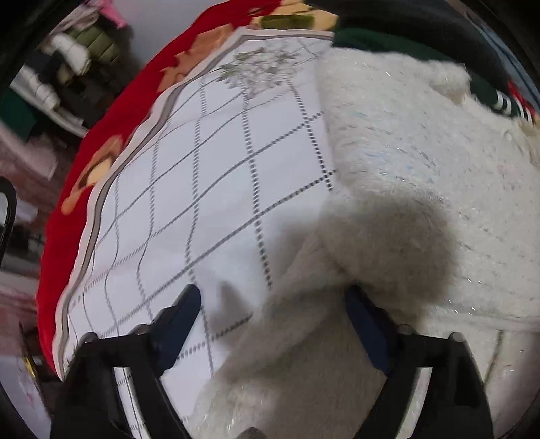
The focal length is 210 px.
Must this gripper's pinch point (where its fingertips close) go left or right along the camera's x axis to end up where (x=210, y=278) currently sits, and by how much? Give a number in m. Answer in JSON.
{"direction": "left", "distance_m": 0.043}

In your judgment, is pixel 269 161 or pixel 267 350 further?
pixel 269 161

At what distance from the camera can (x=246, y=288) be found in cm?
13.4

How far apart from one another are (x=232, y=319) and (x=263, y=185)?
10.2 cm

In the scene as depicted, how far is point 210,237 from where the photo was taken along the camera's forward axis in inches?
6.03

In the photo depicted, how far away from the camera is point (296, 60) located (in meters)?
0.22

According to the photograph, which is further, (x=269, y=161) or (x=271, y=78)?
(x=271, y=78)

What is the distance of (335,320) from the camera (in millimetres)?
112

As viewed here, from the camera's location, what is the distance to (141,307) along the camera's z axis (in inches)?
5.74

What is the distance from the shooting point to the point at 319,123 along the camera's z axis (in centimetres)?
16.8

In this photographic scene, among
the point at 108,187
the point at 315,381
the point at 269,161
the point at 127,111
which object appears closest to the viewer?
the point at 315,381

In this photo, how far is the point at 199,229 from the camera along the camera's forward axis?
0.520ft

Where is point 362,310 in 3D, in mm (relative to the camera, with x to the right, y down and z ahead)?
(43, 38, 84)

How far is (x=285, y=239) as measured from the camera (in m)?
0.14

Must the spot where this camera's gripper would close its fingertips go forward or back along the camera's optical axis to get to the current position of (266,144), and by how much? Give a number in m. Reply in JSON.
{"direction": "forward", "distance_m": 0.041}

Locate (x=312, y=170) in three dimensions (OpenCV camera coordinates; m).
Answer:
(0.032, -0.045, 0.151)

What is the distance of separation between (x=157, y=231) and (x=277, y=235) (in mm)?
113

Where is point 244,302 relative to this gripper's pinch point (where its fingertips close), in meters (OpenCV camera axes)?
(-0.017, 0.014, 0.000)

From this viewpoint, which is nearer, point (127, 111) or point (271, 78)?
point (271, 78)

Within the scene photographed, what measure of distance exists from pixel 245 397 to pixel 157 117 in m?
0.34

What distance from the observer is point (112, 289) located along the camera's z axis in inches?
6.28

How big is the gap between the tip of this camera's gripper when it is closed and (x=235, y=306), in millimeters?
29

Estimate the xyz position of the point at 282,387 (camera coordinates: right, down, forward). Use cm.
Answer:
(0.8, 10.2, 10.5)

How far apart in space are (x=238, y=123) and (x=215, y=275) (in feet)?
0.49

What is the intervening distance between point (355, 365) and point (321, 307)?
47 millimetres

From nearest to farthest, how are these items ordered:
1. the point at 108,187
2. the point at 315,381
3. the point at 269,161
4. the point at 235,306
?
the point at 315,381
the point at 235,306
the point at 269,161
the point at 108,187
